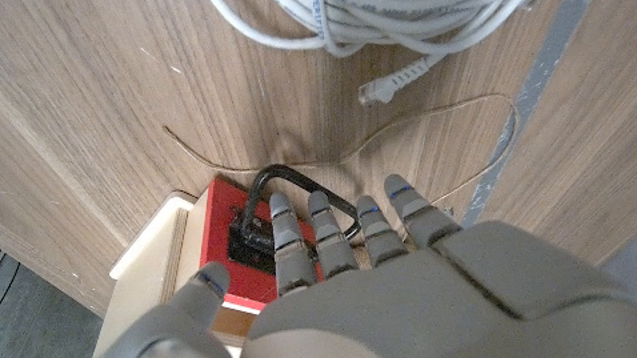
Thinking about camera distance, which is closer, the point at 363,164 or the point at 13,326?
the point at 363,164

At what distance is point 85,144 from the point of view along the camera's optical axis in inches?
8.15

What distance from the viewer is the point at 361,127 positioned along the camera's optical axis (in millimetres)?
233

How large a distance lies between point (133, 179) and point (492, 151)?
0.304 meters

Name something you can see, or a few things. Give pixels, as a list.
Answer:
- black handle (261,184)
- cable coil (379,0)

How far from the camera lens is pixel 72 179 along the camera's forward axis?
0.225 meters

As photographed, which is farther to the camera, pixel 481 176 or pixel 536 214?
pixel 536 214

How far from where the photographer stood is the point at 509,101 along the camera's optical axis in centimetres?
23.7

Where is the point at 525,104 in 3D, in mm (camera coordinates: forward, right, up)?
(241, 159, 52)

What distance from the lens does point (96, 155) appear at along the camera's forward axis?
8.43 inches

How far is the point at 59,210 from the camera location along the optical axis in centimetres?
24.4

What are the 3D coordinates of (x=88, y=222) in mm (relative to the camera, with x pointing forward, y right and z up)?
(259, -210, -37)

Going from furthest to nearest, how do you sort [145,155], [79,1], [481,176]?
[481,176] → [145,155] → [79,1]

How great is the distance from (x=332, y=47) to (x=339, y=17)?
0.043 feet

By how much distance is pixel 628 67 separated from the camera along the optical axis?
9.15 inches

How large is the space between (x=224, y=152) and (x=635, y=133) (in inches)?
14.17

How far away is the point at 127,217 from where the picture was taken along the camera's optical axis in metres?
0.261

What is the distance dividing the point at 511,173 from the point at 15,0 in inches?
14.80
